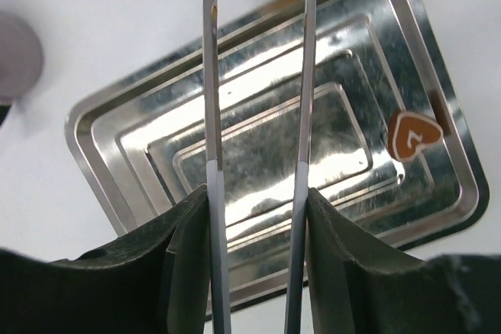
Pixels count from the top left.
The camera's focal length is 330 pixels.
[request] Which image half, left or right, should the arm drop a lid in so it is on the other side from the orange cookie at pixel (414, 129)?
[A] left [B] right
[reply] [A] left
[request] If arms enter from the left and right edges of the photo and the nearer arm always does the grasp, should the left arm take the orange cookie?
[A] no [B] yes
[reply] [A] no
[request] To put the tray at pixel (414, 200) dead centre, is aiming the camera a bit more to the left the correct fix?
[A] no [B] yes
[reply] [A] no
